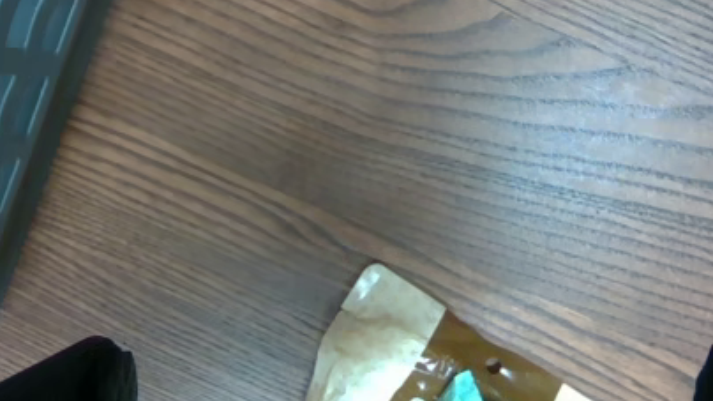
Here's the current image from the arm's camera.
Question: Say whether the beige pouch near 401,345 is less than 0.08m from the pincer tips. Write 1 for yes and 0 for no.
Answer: 0

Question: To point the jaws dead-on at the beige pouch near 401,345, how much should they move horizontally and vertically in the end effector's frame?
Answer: 0.001m to the left / 0.117m down

